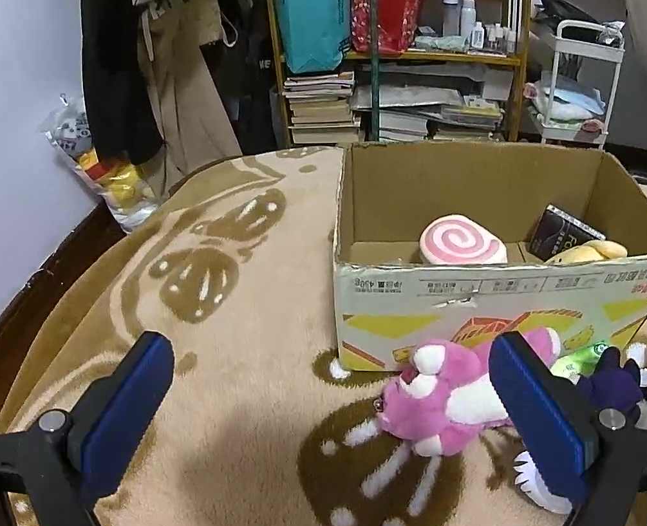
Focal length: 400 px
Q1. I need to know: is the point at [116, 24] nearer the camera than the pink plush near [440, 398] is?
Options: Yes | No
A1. No

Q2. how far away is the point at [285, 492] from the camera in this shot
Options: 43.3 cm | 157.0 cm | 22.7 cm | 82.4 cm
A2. 22.7 cm

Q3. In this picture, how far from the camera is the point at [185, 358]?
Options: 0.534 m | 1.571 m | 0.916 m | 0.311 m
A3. 0.311 m

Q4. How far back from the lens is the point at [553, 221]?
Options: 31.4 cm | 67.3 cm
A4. 31.4 cm

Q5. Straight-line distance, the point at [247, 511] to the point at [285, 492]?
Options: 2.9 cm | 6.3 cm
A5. 2.9 cm

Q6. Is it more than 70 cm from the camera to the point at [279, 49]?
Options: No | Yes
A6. Yes

